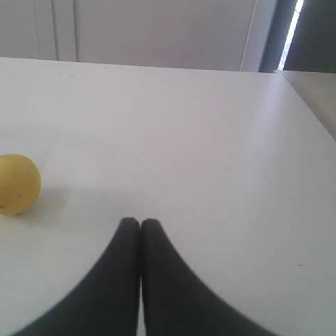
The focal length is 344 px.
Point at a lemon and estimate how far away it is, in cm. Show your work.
Location: (10, 183)
Endpoints: (9, 154), (9, 215)
Size in the image = 215 - 154 = 61 px
Actual size ~ 5.9 cm
Depth = focal length * actual size / size in the image = 344 * 5.9 / 61 = 33.3 cm
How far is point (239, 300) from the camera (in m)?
0.291
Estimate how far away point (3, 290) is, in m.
0.287
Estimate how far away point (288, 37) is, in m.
1.171
